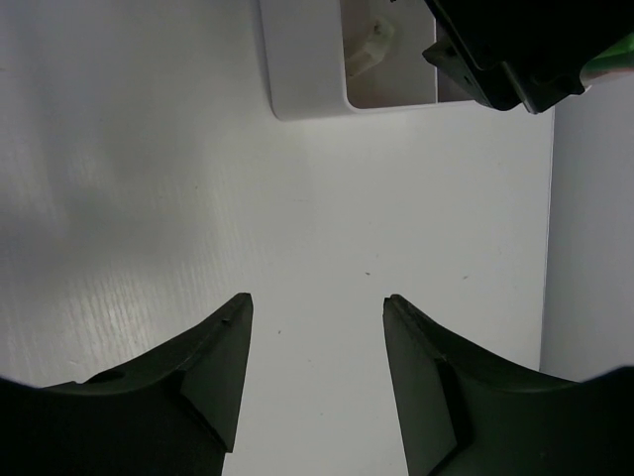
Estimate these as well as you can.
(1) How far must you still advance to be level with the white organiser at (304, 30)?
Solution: approximately 14.0 centimeters
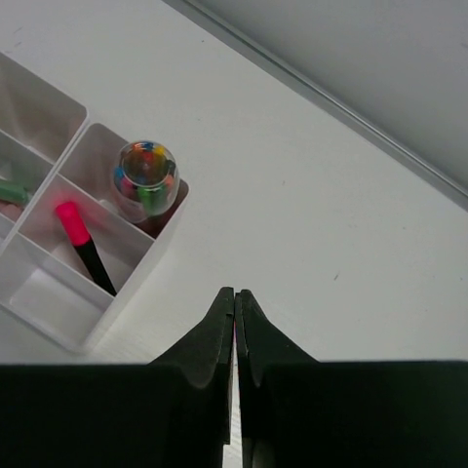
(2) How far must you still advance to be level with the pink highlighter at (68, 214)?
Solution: approximately 14.3 centimeters
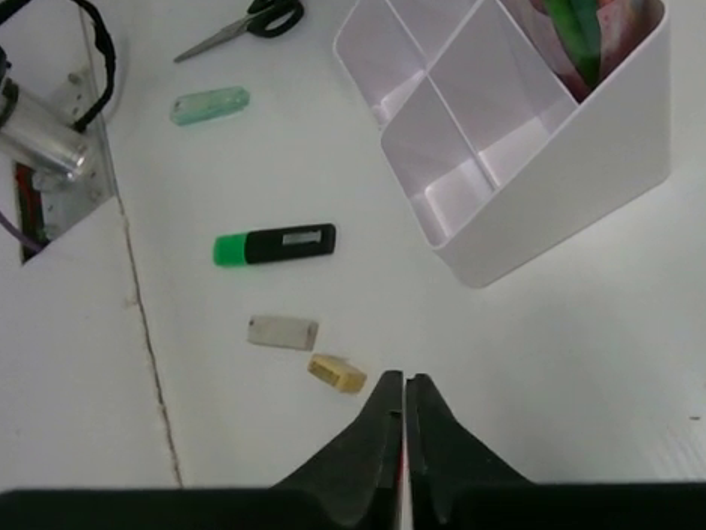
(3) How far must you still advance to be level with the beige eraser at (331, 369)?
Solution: approximately 13.9 centimeters
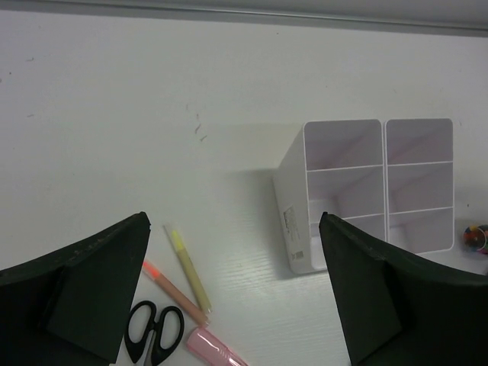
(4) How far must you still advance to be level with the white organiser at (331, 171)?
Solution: approximately 13.4 centimeters
